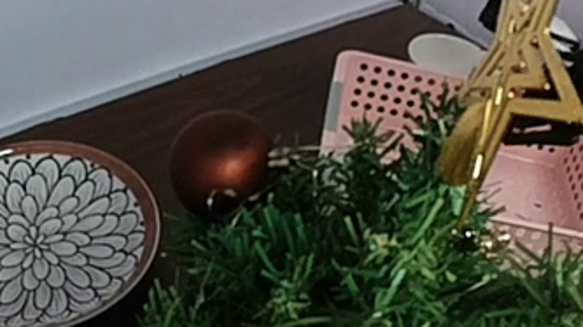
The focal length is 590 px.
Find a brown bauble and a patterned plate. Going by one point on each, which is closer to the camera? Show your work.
Brown bauble: at (219, 154), depth ≈ 23.7 cm
Patterned plate: at (37, 233), depth ≈ 47.6 cm
Comparison: 23.7 < 47.6
Answer: brown bauble
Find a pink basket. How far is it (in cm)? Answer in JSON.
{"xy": [566, 193], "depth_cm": 55.4}
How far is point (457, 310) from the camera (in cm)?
16.5
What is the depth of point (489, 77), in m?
0.15
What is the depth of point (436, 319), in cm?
15.9
